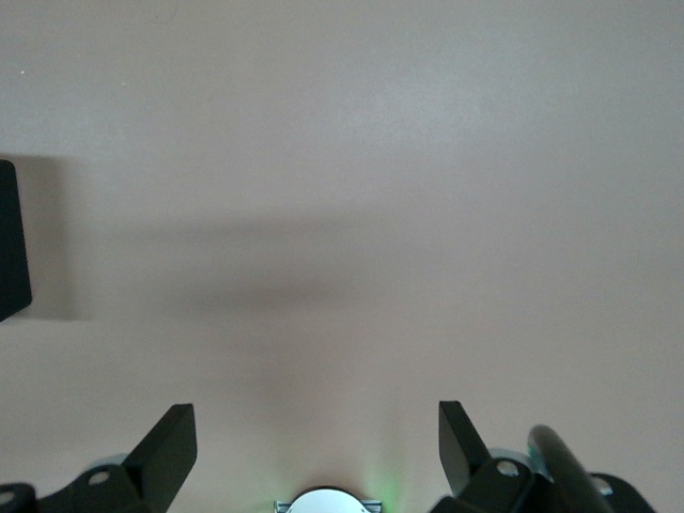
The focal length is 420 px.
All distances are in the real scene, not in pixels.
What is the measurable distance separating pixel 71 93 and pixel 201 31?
20.8 cm

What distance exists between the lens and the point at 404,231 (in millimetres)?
605

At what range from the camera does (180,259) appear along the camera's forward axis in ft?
2.067

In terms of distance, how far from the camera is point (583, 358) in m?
0.641

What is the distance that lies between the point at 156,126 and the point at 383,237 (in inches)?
14.19

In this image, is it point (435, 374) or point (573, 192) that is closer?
point (573, 192)

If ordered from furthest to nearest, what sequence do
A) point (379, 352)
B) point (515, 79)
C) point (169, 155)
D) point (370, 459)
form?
point (370, 459) → point (379, 352) → point (169, 155) → point (515, 79)

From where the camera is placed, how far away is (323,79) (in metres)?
0.559

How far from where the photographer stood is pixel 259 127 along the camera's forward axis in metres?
0.578

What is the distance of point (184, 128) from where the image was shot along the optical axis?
0.583 metres

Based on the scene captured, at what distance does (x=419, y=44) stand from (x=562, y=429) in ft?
2.077

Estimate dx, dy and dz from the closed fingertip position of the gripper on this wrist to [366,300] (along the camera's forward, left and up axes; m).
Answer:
(0.470, -0.043, -0.005)

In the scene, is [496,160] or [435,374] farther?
[435,374]

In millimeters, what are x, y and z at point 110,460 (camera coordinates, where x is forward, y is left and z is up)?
(716, 409, -353)

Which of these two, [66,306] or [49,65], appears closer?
[49,65]

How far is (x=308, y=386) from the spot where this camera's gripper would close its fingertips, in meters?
0.533

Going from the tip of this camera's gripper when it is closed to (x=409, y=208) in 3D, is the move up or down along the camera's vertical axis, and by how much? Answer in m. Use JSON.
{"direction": "up", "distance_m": 0.131}

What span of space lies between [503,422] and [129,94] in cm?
75.8

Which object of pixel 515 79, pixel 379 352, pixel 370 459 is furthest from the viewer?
pixel 370 459

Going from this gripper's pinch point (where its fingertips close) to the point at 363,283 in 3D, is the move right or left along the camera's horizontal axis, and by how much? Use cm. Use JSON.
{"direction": "right", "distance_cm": 4.0}

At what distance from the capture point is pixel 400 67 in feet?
1.809

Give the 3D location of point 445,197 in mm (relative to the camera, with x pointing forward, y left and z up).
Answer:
(590, -143, 87)

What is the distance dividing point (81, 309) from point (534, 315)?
71.2cm

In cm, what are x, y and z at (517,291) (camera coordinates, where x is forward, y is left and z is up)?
(61.9, -26.0, -5.0)

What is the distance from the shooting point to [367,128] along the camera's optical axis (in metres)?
0.572

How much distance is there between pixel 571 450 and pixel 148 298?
732 mm

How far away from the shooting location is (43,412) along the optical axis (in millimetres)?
707
